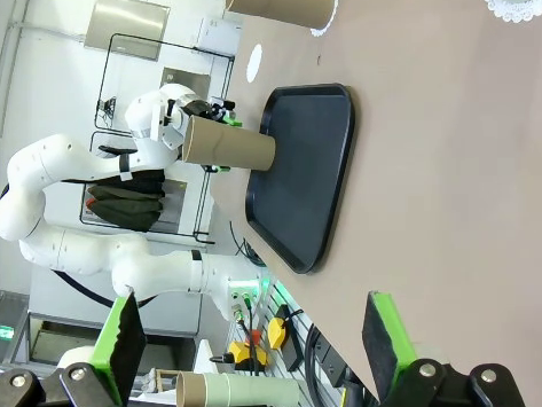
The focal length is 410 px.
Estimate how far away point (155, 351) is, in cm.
520.8
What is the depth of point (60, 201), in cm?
431.2
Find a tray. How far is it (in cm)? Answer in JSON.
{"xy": [292, 197], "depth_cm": 64.7}
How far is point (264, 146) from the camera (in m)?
0.741
